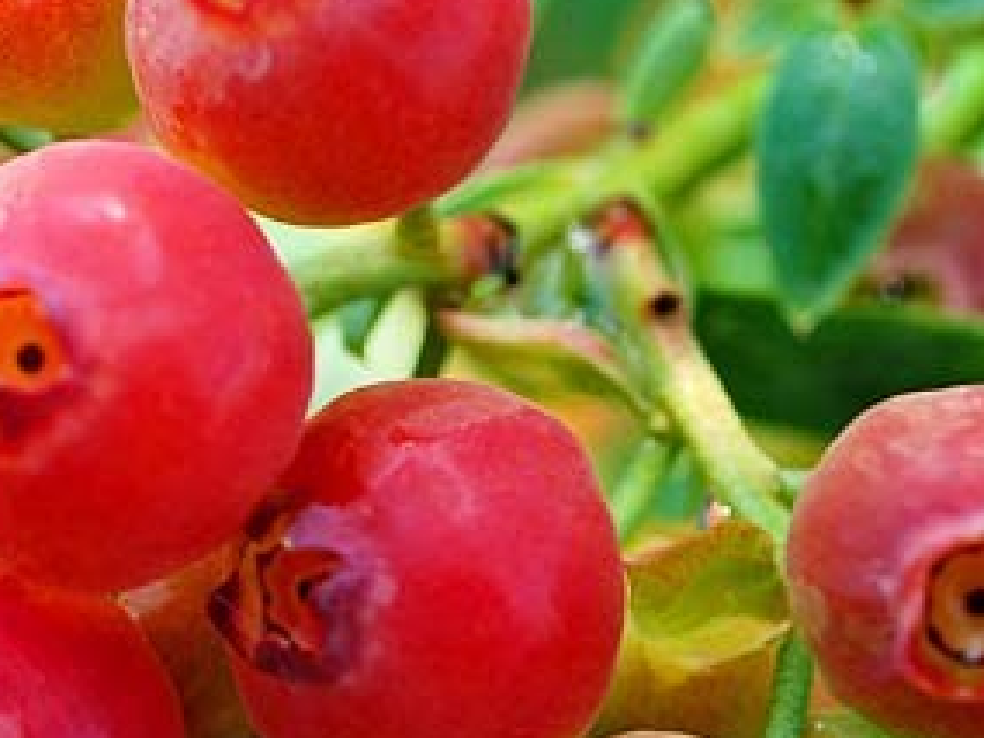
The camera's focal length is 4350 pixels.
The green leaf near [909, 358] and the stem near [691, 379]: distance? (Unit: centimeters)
It comes to 1.6 cm.
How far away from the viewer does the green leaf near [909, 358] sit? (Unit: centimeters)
Approximately 14.2 cm.
